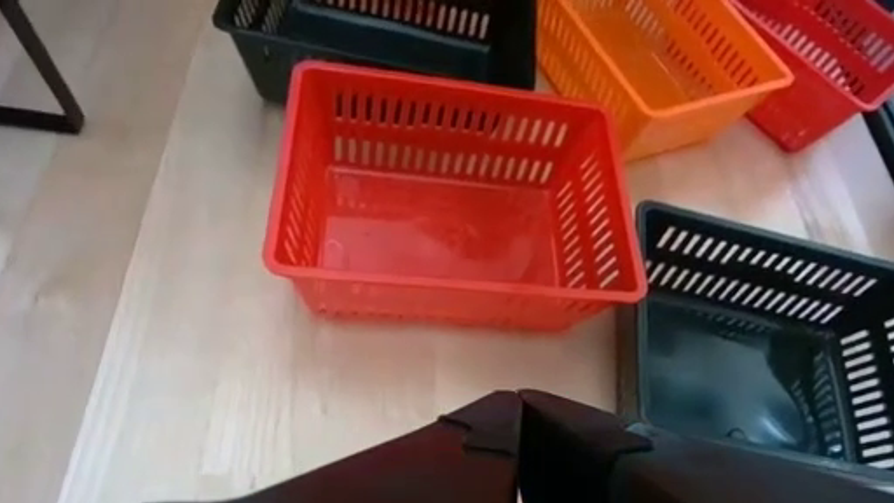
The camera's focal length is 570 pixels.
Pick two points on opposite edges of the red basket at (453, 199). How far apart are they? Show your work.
Real size ≈ 15.2 cm
Opposite edges: (276, 181), (634, 232)
Size in the image = sqrt((634 - 276)^2 + (232 - 181)^2) = 362 px
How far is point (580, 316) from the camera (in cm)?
26.3
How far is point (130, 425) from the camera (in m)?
0.227
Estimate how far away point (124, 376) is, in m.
0.236
